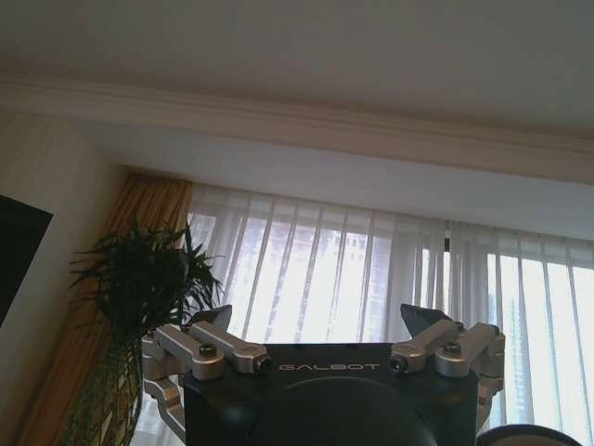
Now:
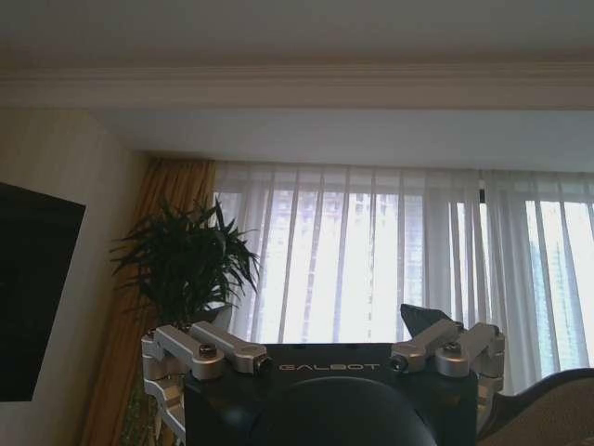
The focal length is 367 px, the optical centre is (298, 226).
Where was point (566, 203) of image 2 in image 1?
[524, 260]
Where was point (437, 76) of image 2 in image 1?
[409, 129]
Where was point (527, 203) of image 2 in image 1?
[488, 255]
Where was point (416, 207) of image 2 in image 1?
[384, 249]
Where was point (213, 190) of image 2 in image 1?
[188, 212]
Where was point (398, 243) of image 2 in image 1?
[363, 282]
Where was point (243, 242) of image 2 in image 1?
[209, 267]
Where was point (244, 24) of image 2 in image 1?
[232, 60]
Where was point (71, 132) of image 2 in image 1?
[50, 140]
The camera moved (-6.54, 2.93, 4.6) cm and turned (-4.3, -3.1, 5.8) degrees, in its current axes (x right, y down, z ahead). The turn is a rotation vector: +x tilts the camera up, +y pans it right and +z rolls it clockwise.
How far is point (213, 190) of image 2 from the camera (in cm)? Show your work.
In image 1: (188, 212)
Lens distortion: small
Without the rotation = (188, 212) rotated by (4.3, 3.1, -5.8) degrees = (207, 195)
Shift in x = 207 - 213 = -6 px, too small to triangulate
Depth ≈ 279.2 cm
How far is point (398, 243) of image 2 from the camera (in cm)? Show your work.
In image 1: (363, 282)
Lens distortion: small
Without the rotation = (363, 282) rotated by (4.3, 3.1, -5.8) degrees = (387, 247)
Shift in x = 387 - 398 = -11 px
Pixels from centre = 387 - 298 = 89 px
Depth = (focal length × move right - pixels from centre × move ahead) / shift = (367 × (-6.54) - 89 × 4.6) / (-11) = (-2400.18 - 409.4) / (-11) = -2809.58 / (-11) = 255.4 cm
